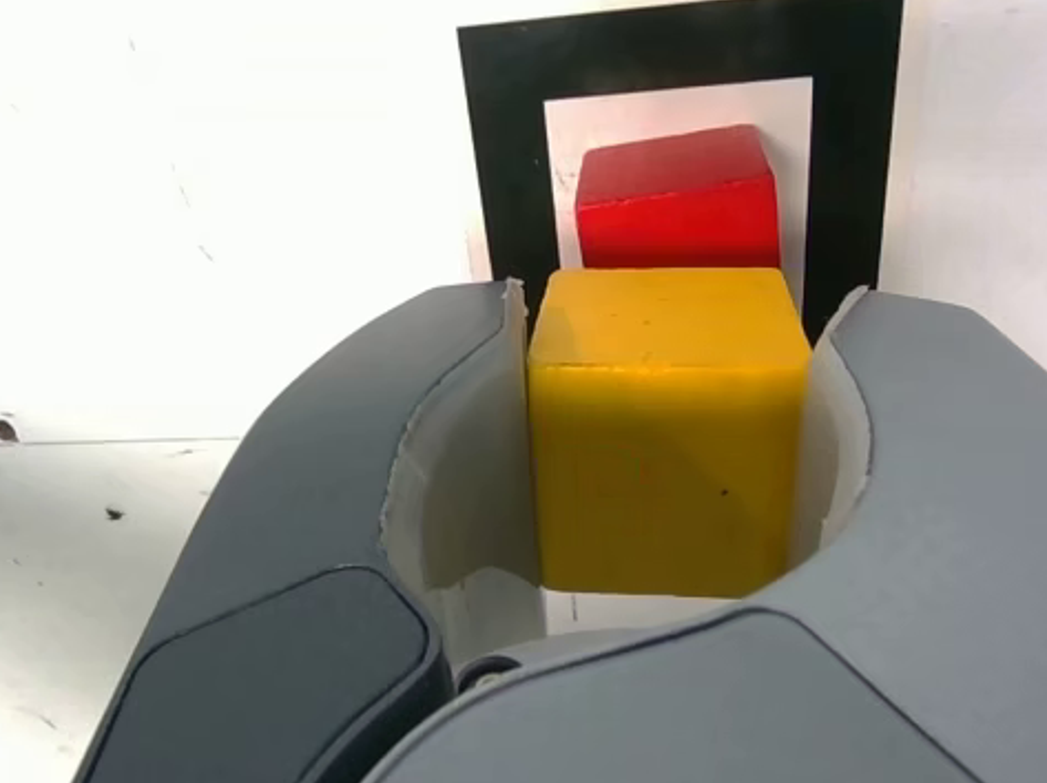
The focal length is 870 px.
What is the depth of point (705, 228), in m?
0.172
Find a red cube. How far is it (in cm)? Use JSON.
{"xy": [665, 202], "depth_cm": 17.0}
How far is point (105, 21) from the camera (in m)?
0.203
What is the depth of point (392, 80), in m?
0.204
